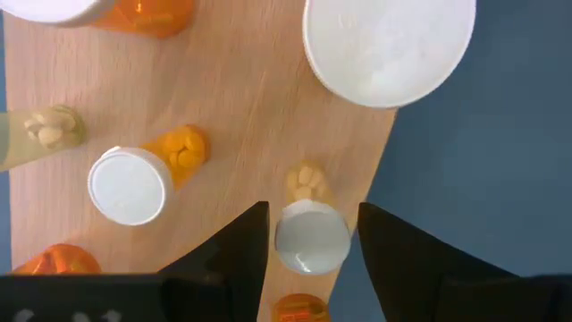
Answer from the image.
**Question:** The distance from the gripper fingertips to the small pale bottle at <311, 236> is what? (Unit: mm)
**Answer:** approximately 12 mm

